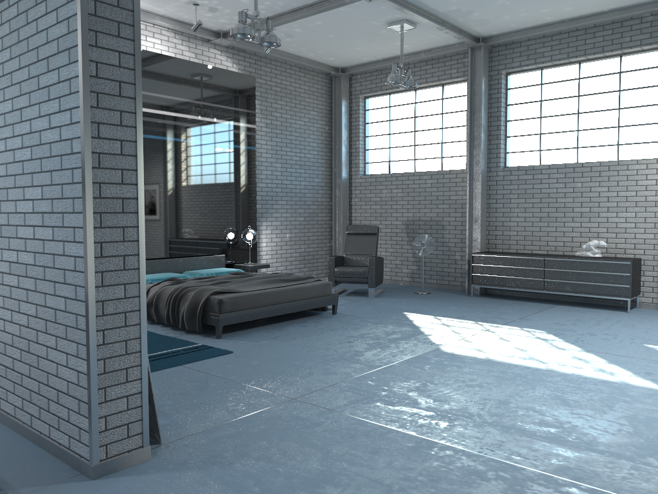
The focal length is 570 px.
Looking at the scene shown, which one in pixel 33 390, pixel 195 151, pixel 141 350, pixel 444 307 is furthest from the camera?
pixel 195 151

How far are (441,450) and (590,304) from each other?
19.2 ft

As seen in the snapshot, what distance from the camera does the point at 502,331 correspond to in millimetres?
6241

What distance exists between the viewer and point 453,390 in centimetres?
418

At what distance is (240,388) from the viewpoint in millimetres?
4236

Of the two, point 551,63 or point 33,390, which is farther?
point 551,63

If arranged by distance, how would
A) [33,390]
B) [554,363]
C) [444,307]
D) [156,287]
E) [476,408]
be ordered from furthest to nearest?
[444,307], [156,287], [554,363], [476,408], [33,390]

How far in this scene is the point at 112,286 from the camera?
2.82 metres

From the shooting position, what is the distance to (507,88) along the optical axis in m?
9.00

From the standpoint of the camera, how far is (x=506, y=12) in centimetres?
771

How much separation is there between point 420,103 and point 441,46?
1.11 metres

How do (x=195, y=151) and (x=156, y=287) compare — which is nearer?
(x=156, y=287)

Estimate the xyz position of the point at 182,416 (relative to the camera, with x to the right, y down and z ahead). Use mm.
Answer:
(-940, 1084, 3650)

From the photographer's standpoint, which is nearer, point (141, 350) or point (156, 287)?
point (141, 350)

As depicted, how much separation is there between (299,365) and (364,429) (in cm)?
151

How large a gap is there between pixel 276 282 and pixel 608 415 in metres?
4.15

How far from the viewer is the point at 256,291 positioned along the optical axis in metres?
6.42

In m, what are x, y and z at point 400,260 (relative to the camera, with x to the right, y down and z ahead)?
(1.29, 0.25, 10.28)

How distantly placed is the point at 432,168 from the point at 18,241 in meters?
7.75

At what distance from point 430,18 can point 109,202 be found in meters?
6.28

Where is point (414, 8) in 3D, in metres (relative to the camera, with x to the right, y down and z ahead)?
(1.12, -3.13, 7.47)

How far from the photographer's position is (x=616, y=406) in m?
3.83

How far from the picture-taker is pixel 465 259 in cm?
944
